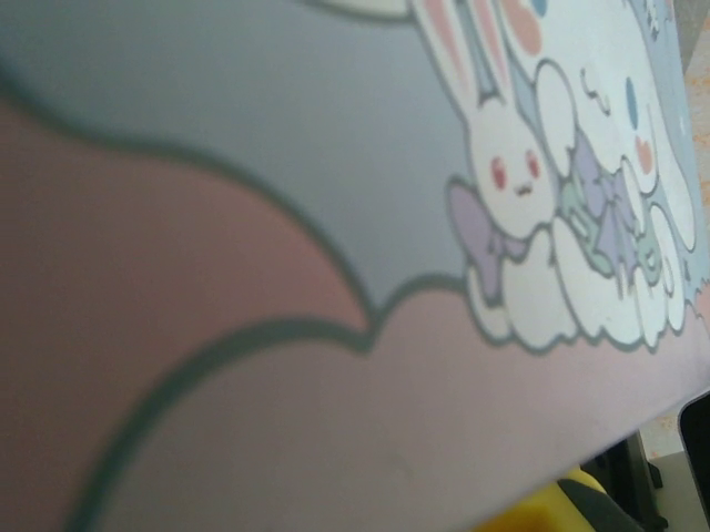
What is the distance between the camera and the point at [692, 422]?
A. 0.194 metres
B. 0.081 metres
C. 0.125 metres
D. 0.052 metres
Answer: C
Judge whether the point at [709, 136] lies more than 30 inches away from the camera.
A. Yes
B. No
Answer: B
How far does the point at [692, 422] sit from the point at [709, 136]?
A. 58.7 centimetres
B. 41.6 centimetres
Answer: A
